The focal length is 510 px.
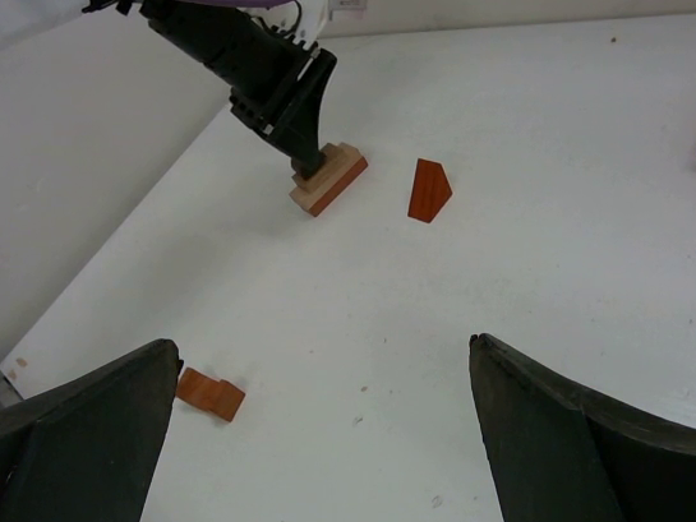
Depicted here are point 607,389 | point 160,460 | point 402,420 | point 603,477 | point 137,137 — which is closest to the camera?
point 603,477

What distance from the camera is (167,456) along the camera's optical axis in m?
0.46

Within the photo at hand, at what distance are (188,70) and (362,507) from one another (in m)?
0.72

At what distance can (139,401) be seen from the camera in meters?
0.12

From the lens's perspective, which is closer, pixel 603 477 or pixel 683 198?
pixel 603 477

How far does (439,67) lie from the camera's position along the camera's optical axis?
65.2 centimetres

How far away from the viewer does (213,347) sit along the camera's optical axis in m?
0.52

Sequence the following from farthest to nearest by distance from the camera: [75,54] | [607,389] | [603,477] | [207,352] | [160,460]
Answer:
[75,54], [207,352], [160,460], [607,389], [603,477]

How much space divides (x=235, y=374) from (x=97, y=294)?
0.31 meters

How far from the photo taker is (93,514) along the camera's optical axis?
96mm

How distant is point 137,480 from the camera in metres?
0.12

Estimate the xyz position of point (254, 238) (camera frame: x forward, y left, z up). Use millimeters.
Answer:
(605, 112, 27)

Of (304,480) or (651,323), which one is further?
(304,480)

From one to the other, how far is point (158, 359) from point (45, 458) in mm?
51

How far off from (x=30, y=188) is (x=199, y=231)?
0.841 feet

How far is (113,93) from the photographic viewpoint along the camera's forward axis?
74.6 centimetres

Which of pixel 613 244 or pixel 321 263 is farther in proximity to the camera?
pixel 321 263

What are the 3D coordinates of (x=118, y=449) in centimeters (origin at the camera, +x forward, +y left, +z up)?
(10.7, 5.0, -4.1)

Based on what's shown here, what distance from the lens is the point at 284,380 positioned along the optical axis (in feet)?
1.50

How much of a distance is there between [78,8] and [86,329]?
429 millimetres

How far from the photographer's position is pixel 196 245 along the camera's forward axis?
64.8 centimetres

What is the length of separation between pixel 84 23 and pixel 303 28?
16.81 inches

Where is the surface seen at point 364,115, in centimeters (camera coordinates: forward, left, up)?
(66.0, -2.1, 18.8)
